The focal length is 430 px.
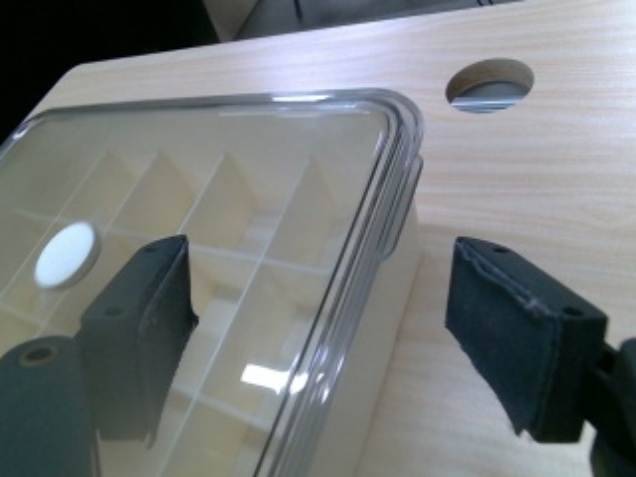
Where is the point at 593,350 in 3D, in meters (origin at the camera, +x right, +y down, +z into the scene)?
(0.043, 0.018, 0.071)

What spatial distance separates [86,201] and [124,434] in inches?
10.16

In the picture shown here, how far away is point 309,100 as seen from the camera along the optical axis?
0.662ft

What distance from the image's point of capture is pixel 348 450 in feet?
0.544

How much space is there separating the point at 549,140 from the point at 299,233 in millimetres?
141

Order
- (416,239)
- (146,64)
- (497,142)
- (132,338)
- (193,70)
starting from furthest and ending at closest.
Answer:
(146,64) → (193,70) → (497,142) → (416,239) → (132,338)

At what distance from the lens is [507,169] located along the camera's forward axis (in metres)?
0.236

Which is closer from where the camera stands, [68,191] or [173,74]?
[68,191]

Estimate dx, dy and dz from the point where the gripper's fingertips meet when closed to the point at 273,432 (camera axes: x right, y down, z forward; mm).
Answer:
(-12, 46, 7)

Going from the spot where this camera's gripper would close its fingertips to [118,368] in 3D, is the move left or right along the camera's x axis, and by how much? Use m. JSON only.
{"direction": "left", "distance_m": 0.031}

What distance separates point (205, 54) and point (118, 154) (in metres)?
0.190

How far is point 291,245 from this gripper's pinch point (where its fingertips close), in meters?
0.102

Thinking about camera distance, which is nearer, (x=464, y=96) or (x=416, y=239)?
(x=416, y=239)

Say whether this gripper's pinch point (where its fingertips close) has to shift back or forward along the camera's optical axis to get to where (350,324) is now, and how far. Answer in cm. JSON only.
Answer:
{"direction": "forward", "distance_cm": 2.3}

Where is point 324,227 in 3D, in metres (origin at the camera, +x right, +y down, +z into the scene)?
(0.003, -0.006, 0.243)

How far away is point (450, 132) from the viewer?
0.263 meters

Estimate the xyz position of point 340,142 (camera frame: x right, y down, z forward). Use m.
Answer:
(0.010, -0.045, 0.204)

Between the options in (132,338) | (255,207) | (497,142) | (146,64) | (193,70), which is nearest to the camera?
(132,338)

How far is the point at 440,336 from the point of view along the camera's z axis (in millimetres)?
198

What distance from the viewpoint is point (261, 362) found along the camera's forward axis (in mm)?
203

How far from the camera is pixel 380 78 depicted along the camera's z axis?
31.2 cm

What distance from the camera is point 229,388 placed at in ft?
0.601

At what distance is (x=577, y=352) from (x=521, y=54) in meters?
0.260

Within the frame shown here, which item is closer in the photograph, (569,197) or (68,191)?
(569,197)

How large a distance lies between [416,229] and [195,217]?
0.117 m

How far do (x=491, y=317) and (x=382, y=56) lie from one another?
0.927ft

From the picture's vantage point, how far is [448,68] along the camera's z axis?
293 millimetres
